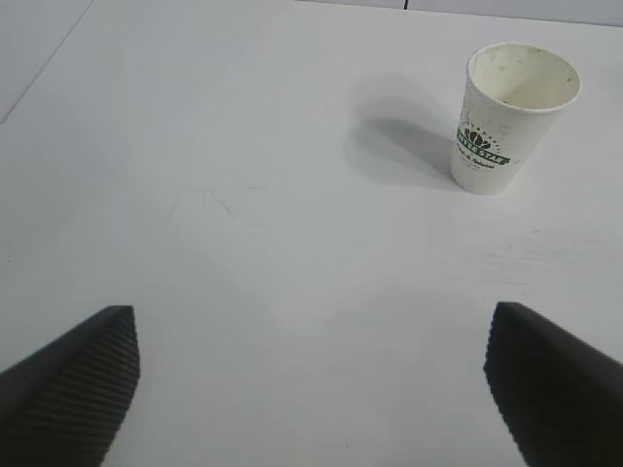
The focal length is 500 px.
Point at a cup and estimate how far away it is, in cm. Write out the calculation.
Location: (520, 87)
Opposite edges: (466, 85), (538, 143)
Size in pixels = sqrt((538 - 466)^2 + (143 - 85)^2) = 92 px
Real size ≈ 7.7 cm
Distance from the camera = focal length * real size / size in pixels = 500 * 7.7 / 92 = 41.8 cm
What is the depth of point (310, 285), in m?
0.42
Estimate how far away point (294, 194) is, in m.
0.48
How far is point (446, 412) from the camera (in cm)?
36.2
